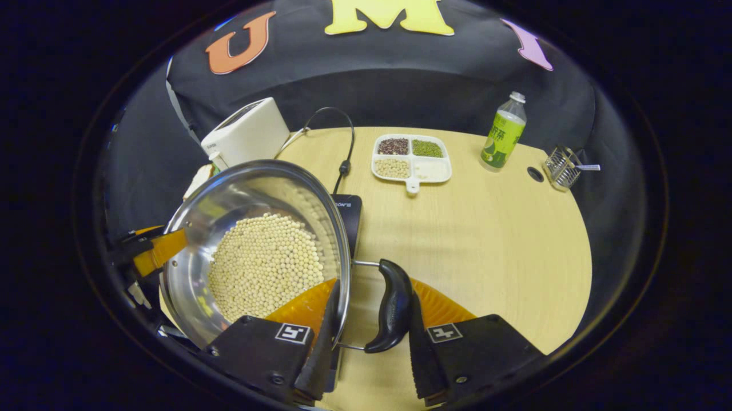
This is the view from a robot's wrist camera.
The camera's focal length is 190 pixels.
By what amount is the green bottle seen at (502, 134) deeper than pixel (397, 313) (millimeters)? Roughly is fine. -> 159
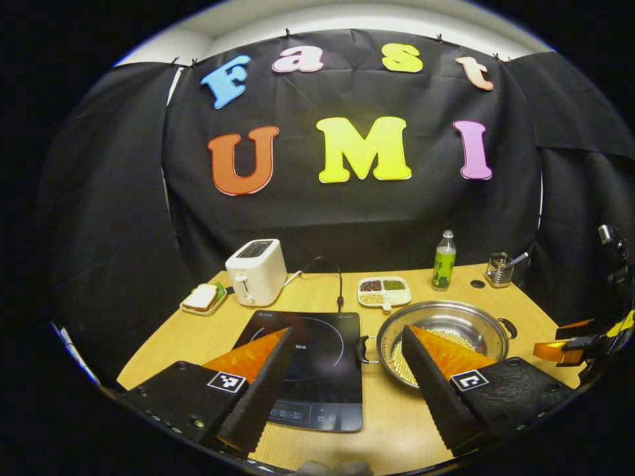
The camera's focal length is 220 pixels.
By what amount is the sandwich plate seen at (202, 299) deeper than the pot seen at (460, 317) (millimeters)? Roughly is fine. -> 193
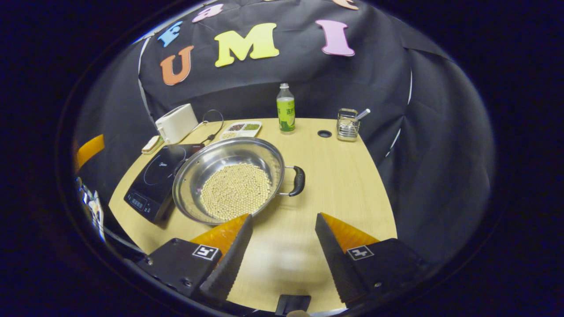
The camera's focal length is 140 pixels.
By what amount is the green bottle seen at (286, 108) deeper than pixel (380, 244) (millimeters)? Roughly is fine. -> 388
